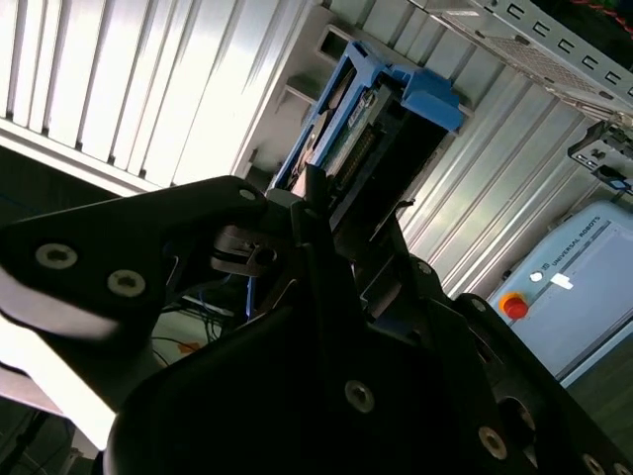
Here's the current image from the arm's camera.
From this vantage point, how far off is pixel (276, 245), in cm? Somewhere near 10.9 centimetres.
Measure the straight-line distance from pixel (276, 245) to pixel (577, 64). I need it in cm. Looks like 27.3 centimetres.
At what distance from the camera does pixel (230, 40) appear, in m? Roughly 0.413 metres from the viewpoint.
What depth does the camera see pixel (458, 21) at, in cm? I'd estimate 34.4 centimetres.
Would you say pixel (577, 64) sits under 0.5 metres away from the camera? Yes
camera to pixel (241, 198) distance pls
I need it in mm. Around 107 millimetres.
